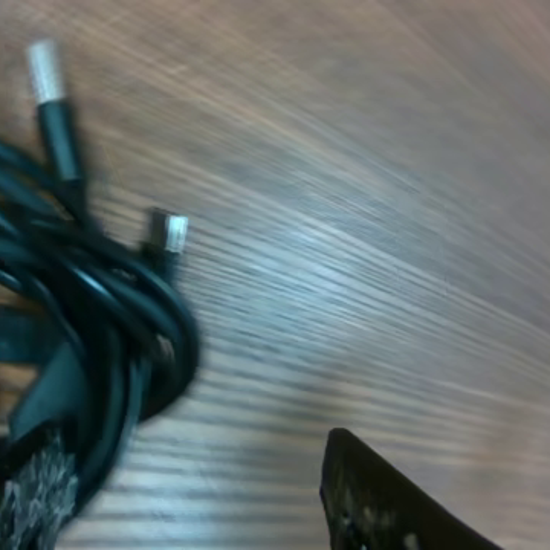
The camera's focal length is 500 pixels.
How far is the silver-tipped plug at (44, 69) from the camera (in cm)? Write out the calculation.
Real size ≈ 1.3 cm
Endpoints: (39, 42), (51, 102)
Size in the image = sqrt((51 - 39)^2 + (102 - 42)^2) = 61 px
Depth = focal length * real size / size in the image = 500 * 1.3 / 61 = 10.7 cm
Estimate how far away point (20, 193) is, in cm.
9.9
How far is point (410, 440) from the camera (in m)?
0.200
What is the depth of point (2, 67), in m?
0.105
